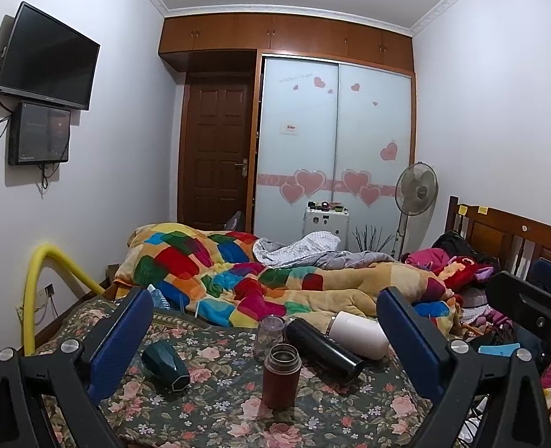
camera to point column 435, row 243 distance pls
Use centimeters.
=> ~159.4 centimeters
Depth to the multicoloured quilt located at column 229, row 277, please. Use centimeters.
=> ~108.4 centimeters
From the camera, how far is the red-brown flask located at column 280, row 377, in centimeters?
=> ~36.5 centimeters
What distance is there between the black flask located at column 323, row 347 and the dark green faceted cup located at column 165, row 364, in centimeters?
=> ~30.5 centimeters
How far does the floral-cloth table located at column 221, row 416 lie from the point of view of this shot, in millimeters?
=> ~366 millimeters
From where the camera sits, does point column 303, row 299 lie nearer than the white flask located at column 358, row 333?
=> no
